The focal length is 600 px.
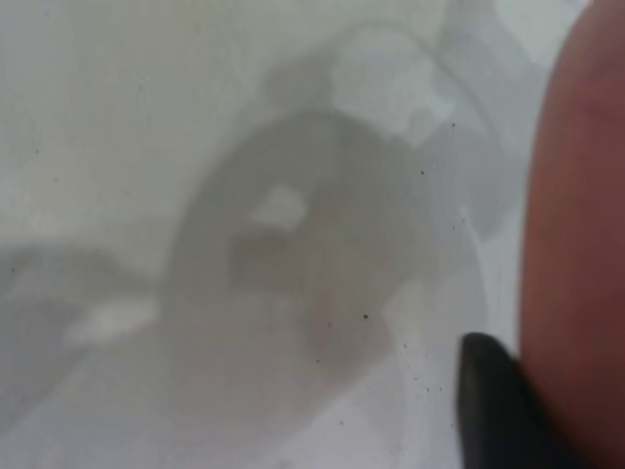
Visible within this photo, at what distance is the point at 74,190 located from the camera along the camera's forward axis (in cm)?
24.0

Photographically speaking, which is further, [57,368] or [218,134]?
[218,134]

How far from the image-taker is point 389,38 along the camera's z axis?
32.8 cm

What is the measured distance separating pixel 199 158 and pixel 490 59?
0.199m

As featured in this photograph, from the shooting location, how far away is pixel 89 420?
0.766 ft

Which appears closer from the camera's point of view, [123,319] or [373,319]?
[123,319]

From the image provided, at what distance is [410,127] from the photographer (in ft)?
1.081

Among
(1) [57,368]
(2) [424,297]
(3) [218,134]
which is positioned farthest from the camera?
(2) [424,297]

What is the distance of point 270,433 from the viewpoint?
0.884ft

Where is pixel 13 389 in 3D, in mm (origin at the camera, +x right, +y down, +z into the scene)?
(-112, 54, 222)

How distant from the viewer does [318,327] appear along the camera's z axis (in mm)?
288

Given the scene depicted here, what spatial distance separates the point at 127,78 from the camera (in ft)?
0.837

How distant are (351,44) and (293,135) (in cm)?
6.3

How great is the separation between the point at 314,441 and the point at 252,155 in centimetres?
13.6

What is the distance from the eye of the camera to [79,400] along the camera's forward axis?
0.763ft

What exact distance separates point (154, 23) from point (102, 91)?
0.132 ft

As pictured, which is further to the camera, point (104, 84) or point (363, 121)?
point (363, 121)

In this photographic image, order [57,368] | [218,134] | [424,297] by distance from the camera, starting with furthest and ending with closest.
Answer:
[424,297] → [218,134] → [57,368]

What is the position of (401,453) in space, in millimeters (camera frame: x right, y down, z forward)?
(42, 107, 303)

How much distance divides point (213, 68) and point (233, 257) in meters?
0.087

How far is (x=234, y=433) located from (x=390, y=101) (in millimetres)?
187

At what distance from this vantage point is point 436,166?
13.20 inches

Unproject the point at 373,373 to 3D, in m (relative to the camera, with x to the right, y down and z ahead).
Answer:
(0.027, 0.066, 0.300)
